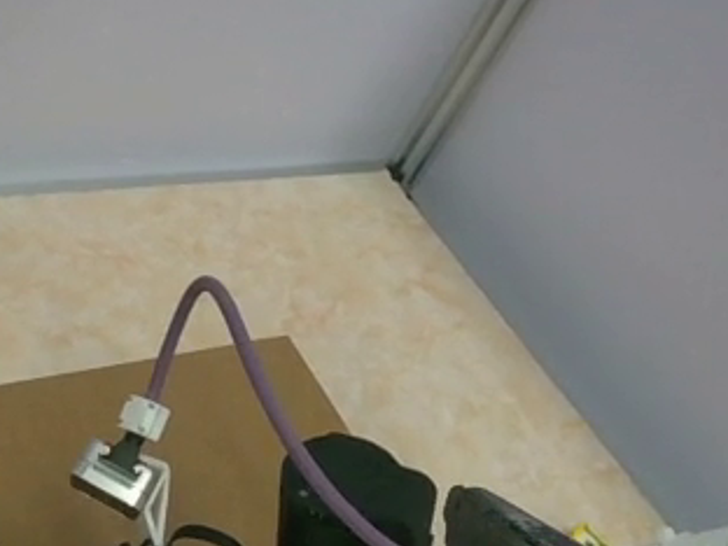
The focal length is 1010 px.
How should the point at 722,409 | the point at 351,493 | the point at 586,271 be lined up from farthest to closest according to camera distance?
1. the point at 586,271
2. the point at 722,409
3. the point at 351,493

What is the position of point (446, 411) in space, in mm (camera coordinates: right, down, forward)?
(66, 117, 868)

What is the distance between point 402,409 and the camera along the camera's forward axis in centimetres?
84.4

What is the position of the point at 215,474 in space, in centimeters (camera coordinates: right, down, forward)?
(-10.5, 14.3, 70.4)

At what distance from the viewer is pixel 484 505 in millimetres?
137

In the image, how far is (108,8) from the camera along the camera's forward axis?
2.529ft

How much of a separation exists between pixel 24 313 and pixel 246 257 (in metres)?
0.23

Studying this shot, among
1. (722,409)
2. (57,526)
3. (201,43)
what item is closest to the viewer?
(57,526)

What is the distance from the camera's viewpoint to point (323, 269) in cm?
93.1

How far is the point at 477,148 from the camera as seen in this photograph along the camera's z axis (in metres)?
1.09

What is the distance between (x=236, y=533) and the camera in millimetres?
674

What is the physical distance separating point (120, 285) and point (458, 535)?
2.246 ft

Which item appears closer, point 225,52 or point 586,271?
point 225,52

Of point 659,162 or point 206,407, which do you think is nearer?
point 206,407

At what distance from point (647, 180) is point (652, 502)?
0.28 m

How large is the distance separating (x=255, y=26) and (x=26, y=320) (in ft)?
1.06

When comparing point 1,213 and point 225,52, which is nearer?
point 1,213

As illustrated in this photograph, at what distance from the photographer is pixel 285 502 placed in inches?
18.21

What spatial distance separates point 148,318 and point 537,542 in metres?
0.69

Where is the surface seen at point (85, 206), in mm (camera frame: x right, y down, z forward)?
(-238, -58, 846)

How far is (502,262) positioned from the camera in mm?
1076

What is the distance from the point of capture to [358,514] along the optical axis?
431mm

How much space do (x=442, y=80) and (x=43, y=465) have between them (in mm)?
615
